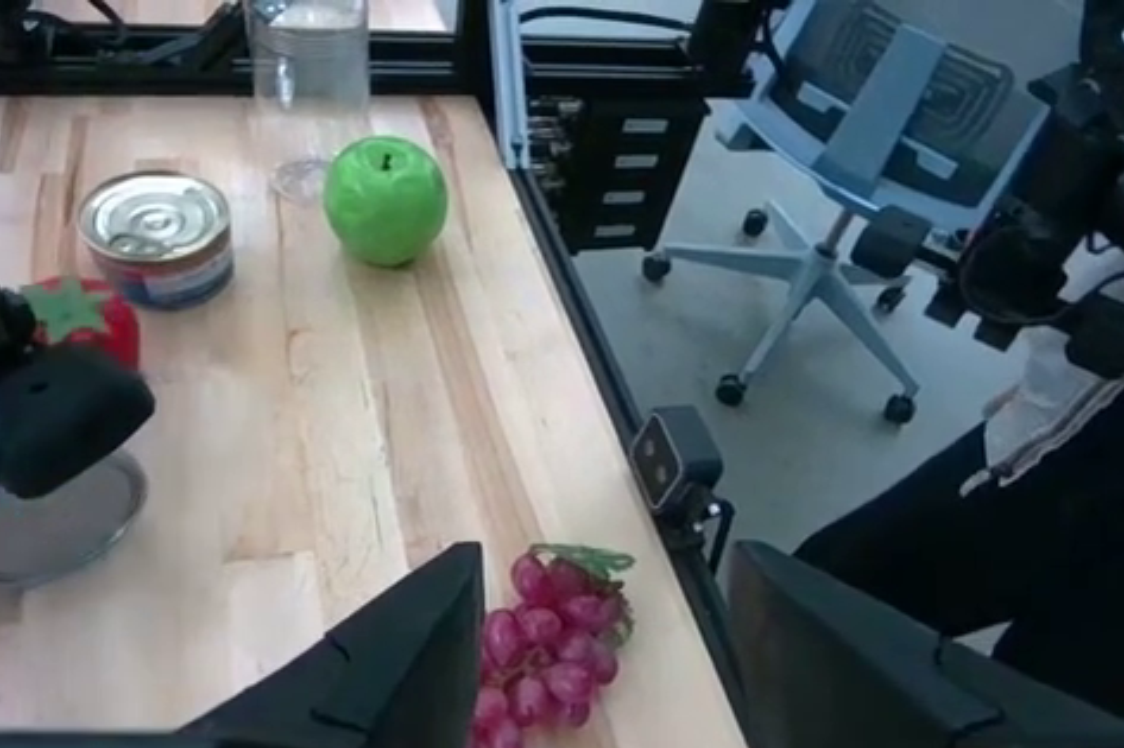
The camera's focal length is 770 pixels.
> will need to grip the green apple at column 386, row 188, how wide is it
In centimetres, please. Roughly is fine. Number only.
8
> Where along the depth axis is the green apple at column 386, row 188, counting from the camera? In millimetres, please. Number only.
480
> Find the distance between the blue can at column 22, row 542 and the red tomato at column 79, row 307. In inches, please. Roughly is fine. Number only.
5
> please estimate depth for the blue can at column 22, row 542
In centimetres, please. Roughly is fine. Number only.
36
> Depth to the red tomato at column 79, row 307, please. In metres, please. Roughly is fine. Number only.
0.39
